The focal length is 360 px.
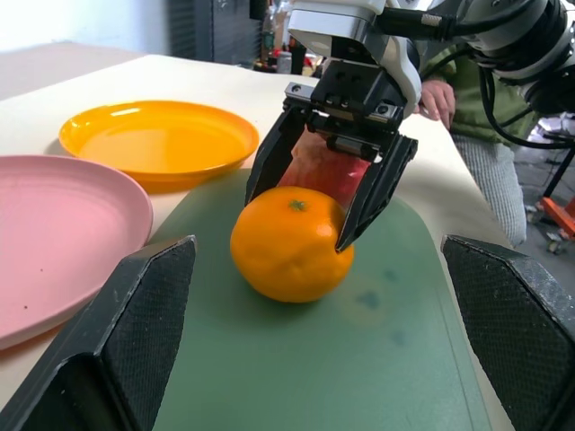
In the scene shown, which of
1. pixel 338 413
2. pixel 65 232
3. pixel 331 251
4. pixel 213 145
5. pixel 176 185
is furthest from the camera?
pixel 213 145

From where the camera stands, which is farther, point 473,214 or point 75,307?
point 473,214

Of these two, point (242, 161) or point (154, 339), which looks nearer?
point (154, 339)

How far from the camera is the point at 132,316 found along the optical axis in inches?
2.52

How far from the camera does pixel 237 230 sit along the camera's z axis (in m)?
0.21

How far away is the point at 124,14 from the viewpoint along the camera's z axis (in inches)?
36.60

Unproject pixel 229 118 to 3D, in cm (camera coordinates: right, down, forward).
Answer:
(-7.3, -12.3, 44.2)

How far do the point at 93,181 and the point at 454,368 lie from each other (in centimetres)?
29.0

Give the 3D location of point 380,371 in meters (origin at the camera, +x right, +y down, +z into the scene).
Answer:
(0.049, 0.082, 0.187)

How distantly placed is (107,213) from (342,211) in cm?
17.5

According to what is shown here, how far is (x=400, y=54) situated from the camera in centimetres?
18.9

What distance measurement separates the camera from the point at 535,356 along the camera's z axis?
64 mm

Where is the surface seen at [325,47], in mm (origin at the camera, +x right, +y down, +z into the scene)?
(20, -90, 186)

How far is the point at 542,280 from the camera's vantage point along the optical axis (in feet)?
0.22

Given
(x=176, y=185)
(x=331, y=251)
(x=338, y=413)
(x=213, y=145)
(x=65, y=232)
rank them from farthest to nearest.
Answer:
(x=213, y=145), (x=176, y=185), (x=65, y=232), (x=331, y=251), (x=338, y=413)

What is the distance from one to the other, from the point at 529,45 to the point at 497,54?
0.02 m

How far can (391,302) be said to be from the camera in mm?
230

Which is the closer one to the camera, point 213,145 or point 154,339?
point 154,339

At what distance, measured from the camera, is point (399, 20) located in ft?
0.52

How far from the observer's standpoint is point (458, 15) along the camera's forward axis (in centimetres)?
23.2

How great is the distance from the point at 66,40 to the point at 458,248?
949 millimetres

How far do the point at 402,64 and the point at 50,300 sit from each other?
23.5 centimetres
